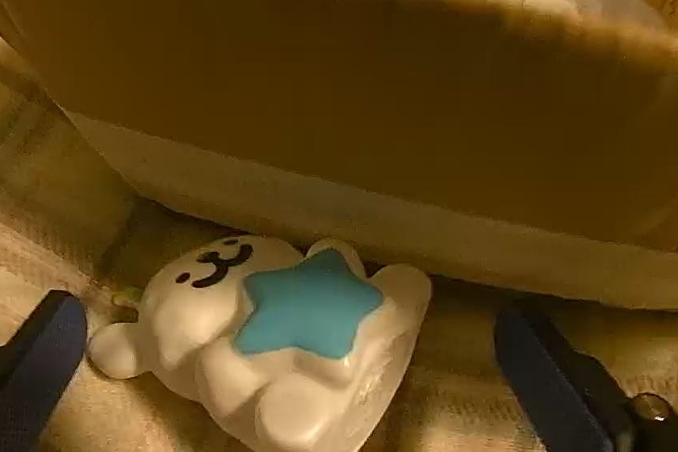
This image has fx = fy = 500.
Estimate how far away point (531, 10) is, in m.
0.04
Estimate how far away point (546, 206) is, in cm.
6.9
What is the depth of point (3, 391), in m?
0.07
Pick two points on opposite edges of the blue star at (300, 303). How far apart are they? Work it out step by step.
True span: about 2.5 cm
Edges: (250, 301), (382, 307)
Apparent span = sqrt((382 - 250)^2 + (307 - 301)^2) = 132 px
